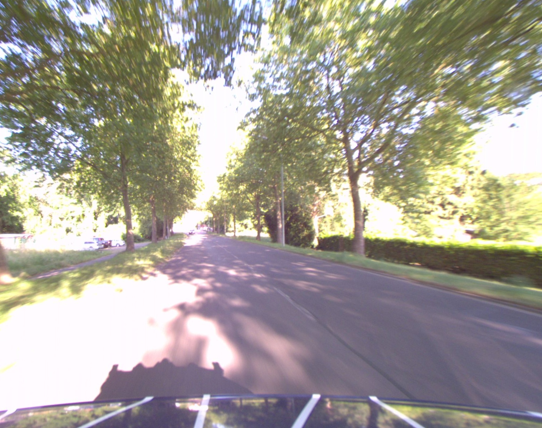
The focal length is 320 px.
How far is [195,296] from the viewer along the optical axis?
795 centimetres

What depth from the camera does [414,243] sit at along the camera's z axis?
2414 centimetres

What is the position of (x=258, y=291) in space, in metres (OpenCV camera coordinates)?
(-0.42, 2.08, 8.69)

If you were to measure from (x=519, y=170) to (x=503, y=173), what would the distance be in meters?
0.94

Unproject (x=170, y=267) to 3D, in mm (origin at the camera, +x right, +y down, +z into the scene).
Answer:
(-4841, 2497, 14649)

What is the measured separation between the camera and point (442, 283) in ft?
31.0

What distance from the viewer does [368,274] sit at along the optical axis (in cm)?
1171

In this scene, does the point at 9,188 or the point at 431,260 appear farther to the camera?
the point at 9,188

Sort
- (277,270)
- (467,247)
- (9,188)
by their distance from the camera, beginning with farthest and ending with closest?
(9,188) > (467,247) > (277,270)

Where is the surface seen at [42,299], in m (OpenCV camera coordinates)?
(-5.52, 2.04, 6.77)

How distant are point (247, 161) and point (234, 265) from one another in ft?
66.4

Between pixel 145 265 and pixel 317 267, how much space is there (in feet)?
24.7

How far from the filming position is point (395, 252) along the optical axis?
25925 millimetres

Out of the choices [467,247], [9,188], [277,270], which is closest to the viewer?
[277,270]

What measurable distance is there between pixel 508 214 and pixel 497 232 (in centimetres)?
238

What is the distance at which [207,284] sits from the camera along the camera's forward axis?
985cm

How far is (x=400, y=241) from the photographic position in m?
25.5

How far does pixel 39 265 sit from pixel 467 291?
87.0 ft

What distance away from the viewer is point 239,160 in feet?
108

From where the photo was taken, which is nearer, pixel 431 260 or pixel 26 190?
pixel 431 260

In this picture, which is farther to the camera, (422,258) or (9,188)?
(9,188)

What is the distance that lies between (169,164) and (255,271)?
18697 millimetres

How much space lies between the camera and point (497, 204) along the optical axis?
24892 millimetres
